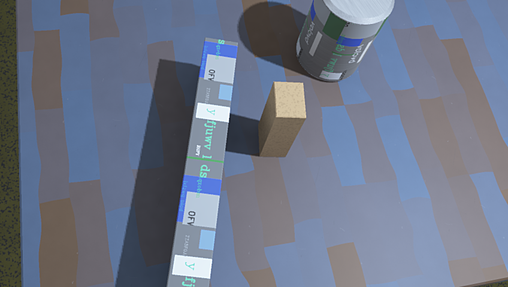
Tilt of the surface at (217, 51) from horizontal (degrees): 0
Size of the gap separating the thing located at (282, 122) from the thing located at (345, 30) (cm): 7.1
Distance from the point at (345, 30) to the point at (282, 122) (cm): 11.3
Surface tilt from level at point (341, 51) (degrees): 90
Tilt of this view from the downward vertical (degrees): 26
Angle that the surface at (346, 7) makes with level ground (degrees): 0
